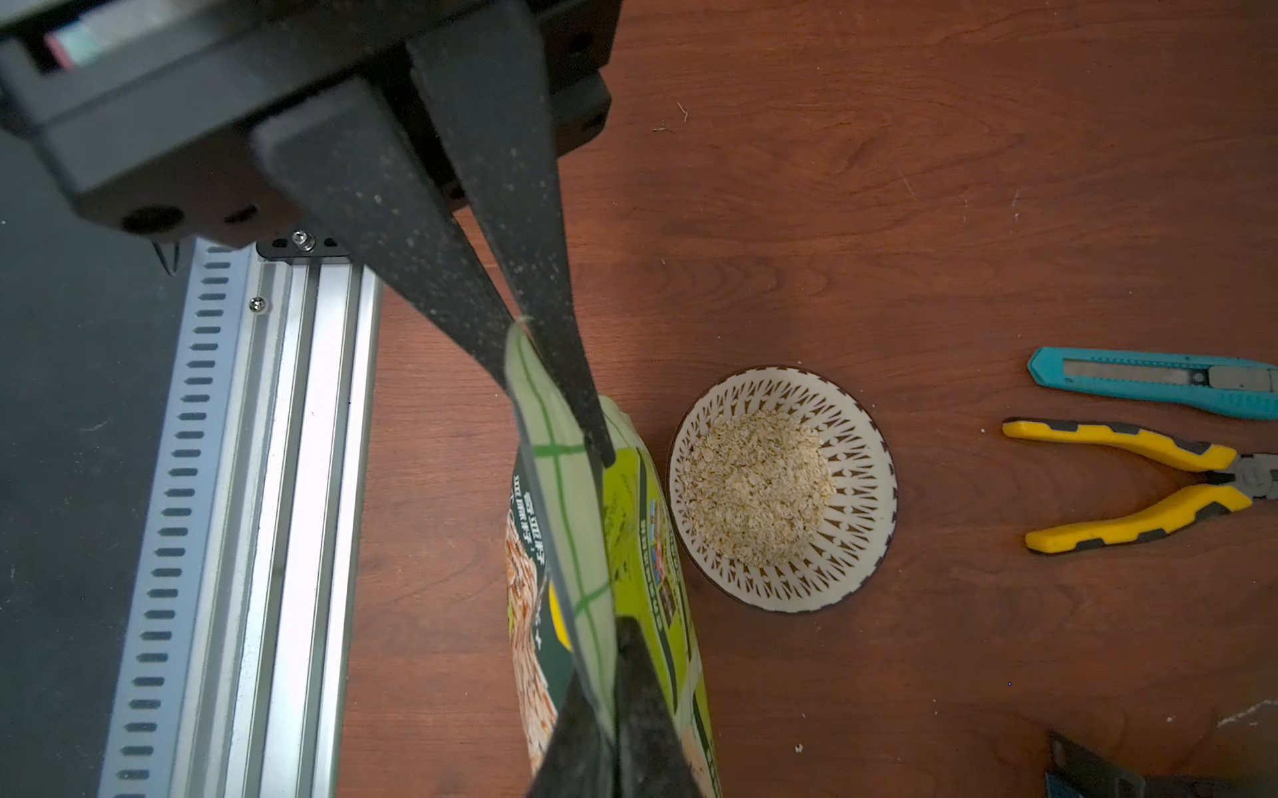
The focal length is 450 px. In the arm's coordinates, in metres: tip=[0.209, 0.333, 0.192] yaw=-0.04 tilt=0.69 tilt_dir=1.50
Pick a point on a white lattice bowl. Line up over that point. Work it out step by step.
White lattice bowl: at (801, 586)
Spot straight below the gripper: (610, 552)
Offset right in the picture ≈ 0.099 m
Offset up in the picture ≈ -0.011 m
Picture right, in the arm's axes = (cos(yaw), sin(yaw)) = (cos(-0.04), sin(-0.04)) = (0.999, -0.040)
Picture up, in the arm's axes = (-sin(yaw), cos(yaw)) = (0.040, 0.999)
Move = offset right · picture right + offset up · picture up = 0.099 · (0.999, -0.040) + (-0.011) · (0.040, 0.999) = (0.098, -0.015) m
Target = tip + move = (0.209, 0.333) + (0.098, -0.015) = (0.307, 0.318) m
Length of the move = √(0.098² + (-0.015)²) = 0.099 m
Lined up before moving (within 0.02 m)? 0.099 ≥ 0.02, so no
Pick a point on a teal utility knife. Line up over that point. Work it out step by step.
Teal utility knife: at (1062, 367)
Spot straight below the gripper: (610, 552)
Offset right in the picture ≈ 0.290 m
Offset up in the picture ≈ 0.108 m
Picture right, in the arm's axes = (cos(yaw), sin(yaw)) = (cos(-0.04), sin(-0.04)) = (0.999, -0.040)
Picture up, in the arm's axes = (-sin(yaw), cos(yaw)) = (0.040, 0.999)
Move = offset right · picture right + offset up · picture up = 0.290 · (0.999, -0.040) + 0.108 · (0.040, 0.999) = (0.294, 0.096) m
Target = tip + move = (0.209, 0.333) + (0.294, 0.096) = (0.503, 0.429) m
Length of the move = √(0.294² + 0.096²) = 0.309 m
Lined up before moving (within 0.02 m)? 0.309 ≥ 0.02, so no
